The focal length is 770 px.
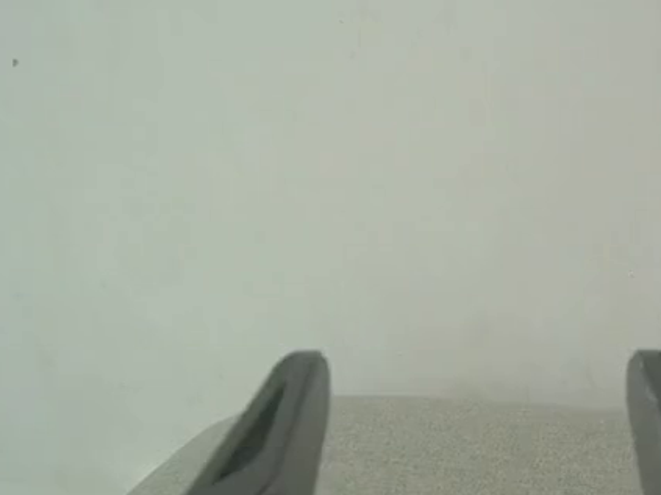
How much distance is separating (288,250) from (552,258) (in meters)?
0.221

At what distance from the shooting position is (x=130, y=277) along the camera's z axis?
74.4 cm

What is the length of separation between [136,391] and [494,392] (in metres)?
0.369

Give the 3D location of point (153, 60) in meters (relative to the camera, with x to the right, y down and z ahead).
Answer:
(-0.133, -0.144, 0.639)

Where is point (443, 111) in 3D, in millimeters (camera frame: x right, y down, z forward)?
(79, -96, 545)

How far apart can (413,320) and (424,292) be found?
29 millimetres

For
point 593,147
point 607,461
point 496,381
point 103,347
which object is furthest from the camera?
point 103,347

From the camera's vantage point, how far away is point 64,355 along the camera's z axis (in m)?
0.825

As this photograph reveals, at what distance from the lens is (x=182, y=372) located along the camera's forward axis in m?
0.767

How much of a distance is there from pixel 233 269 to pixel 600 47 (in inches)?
14.27

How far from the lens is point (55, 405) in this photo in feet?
2.840

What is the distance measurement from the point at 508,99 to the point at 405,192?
0.363 ft

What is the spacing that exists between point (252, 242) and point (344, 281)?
0.279ft

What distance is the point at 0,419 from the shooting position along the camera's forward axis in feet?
2.997

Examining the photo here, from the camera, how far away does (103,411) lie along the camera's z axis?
837 mm

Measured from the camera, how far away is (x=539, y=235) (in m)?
0.546

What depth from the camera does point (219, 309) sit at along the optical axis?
2.343 ft

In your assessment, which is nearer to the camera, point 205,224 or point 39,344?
point 205,224

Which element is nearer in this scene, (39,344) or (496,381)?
(496,381)

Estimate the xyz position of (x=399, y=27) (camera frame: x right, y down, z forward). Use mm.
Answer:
(47, -152, 536)

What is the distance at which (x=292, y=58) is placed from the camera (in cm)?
58.3

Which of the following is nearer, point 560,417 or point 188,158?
point 560,417

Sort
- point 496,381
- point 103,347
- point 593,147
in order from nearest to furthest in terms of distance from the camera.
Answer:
point 593,147
point 496,381
point 103,347
